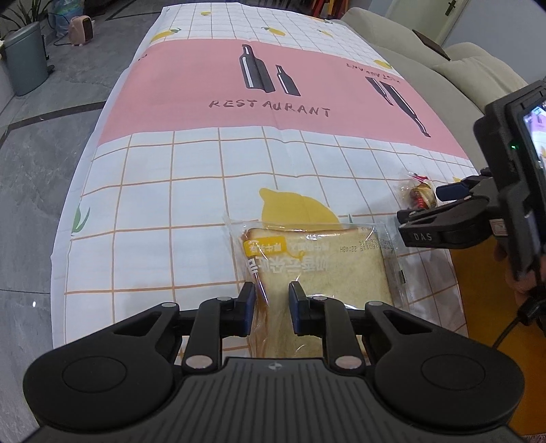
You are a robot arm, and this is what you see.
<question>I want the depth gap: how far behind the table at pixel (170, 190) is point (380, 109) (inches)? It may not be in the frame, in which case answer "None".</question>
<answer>6.7</answer>
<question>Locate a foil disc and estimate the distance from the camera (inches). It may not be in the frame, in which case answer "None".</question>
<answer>None</answer>
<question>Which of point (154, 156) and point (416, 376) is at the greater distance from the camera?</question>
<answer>point (154, 156)</answer>
